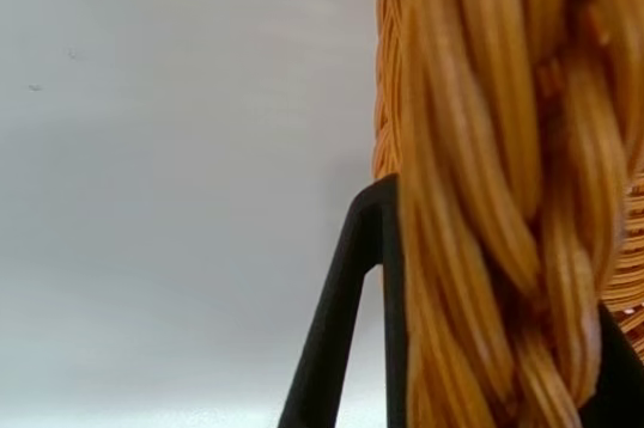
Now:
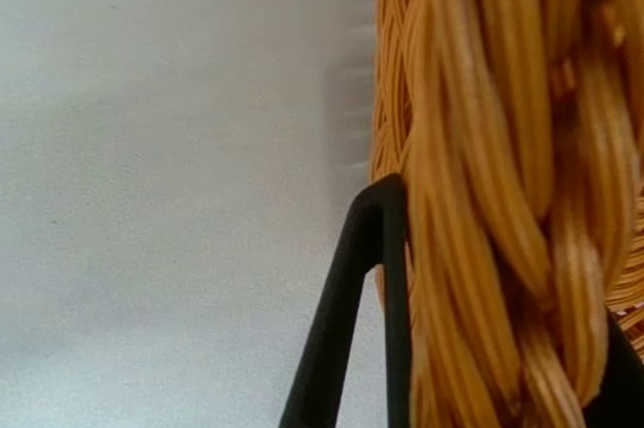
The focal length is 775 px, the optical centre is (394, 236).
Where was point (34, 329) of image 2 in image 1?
[296, 176]
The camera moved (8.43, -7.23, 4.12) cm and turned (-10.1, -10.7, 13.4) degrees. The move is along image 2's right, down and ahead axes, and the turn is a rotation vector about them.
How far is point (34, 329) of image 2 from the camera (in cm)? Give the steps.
In image 1: (296, 176)
Lens distortion: small
Without the rotation = (296, 176) rotated by (10.1, 10.7, -13.4) degrees = (412, 45)
Disparity in x = 412 - 34 = 378 px
Pixels from centre = 412 - 394 = 18 px
Depth = (focal length × move right - pixels from centre × move ahead) / disparity = (775 × 8.43 - 18 × 4.12) / 378 = (6533.25 - 74.16) / 378 = 6459.09 / 378 = 17.1 cm
